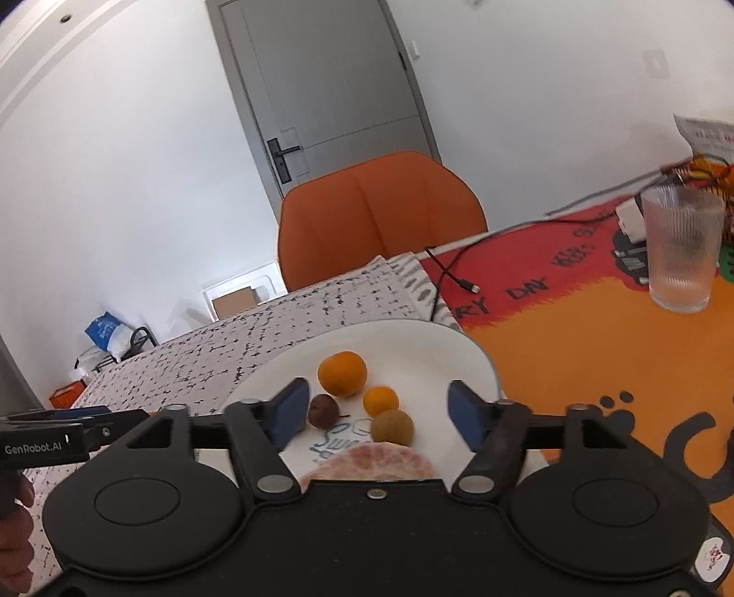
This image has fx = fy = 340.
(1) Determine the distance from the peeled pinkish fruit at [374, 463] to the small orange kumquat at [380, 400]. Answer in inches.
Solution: Just about 2.1 in.
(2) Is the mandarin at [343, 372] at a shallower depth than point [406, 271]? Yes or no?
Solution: Yes
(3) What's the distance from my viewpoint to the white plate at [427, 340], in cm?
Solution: Roughly 25.5 cm from the viewpoint.
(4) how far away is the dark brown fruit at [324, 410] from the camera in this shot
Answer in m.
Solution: The depth is 0.233 m.
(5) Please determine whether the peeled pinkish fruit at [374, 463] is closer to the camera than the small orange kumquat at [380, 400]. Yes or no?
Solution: Yes
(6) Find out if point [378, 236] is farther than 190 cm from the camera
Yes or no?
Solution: No
